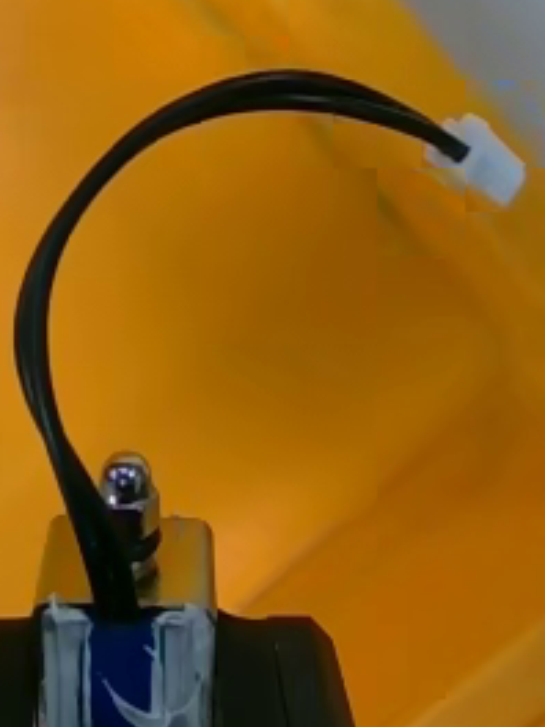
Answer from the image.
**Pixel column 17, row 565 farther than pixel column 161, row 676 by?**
Just about 6.5in.

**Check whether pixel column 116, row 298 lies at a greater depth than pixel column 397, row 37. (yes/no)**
yes

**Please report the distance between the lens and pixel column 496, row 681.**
It's about 8.4in away.

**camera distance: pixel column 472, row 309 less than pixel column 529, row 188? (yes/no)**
no

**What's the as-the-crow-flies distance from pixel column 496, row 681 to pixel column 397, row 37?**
It comes to 4.6in.

